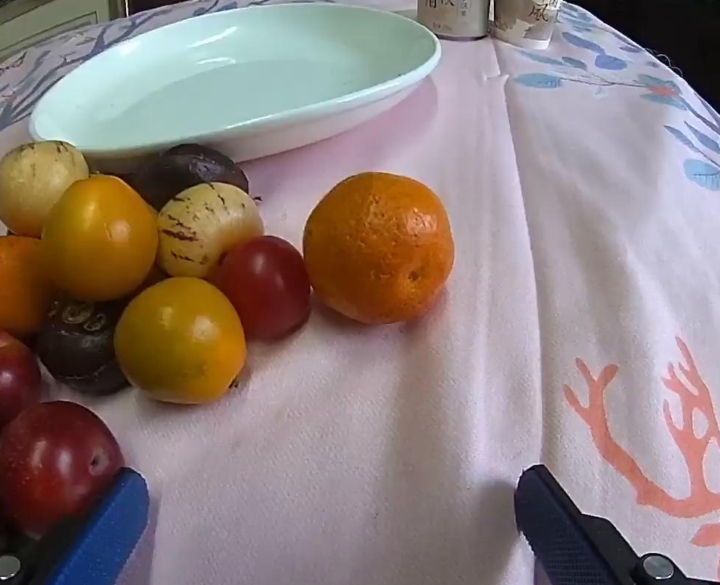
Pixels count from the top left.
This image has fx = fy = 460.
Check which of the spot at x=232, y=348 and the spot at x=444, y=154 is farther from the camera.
In terms of distance to the camera, between the spot at x=232, y=348 and the spot at x=444, y=154 the larger belongs to the spot at x=444, y=154.
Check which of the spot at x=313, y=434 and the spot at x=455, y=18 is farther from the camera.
In terms of distance to the camera, between the spot at x=313, y=434 and the spot at x=455, y=18 the larger belongs to the spot at x=455, y=18.
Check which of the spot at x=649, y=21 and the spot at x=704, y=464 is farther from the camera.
In terms of distance to the camera, between the spot at x=649, y=21 and the spot at x=704, y=464 the larger belongs to the spot at x=649, y=21.
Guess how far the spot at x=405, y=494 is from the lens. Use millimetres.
The range from the camera to the spot at x=405, y=494 is 114 millimeters.
